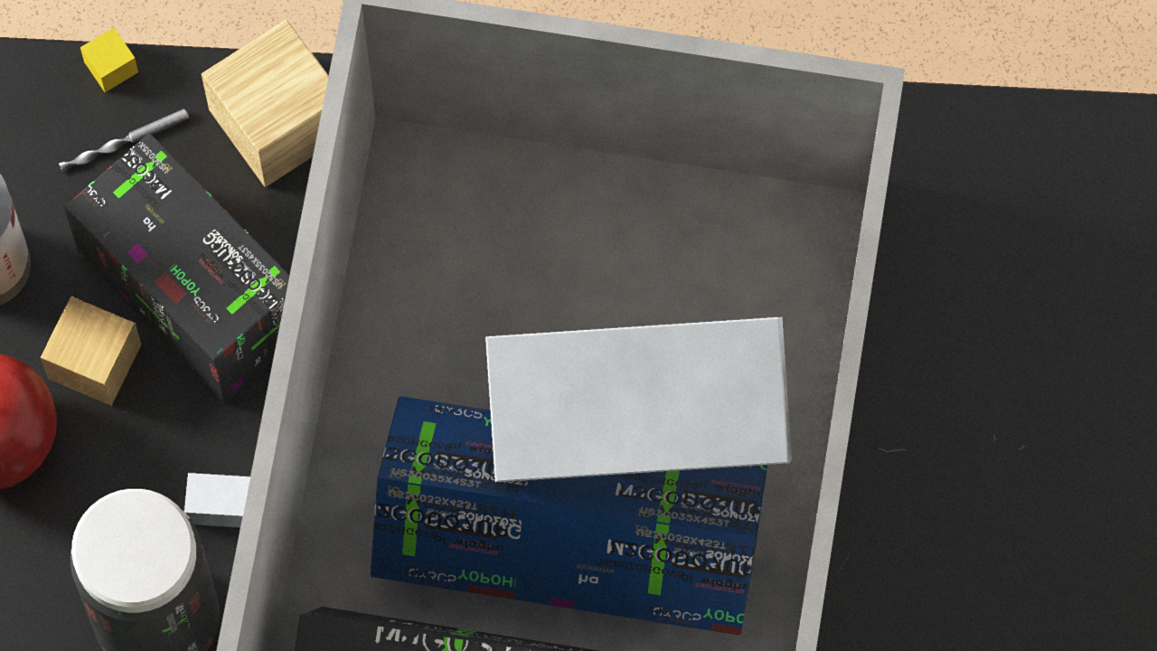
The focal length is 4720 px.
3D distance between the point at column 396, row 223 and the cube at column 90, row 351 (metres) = 0.2
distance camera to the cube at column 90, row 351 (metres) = 2.6
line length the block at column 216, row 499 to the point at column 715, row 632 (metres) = 0.3
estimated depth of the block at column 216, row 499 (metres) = 2.6
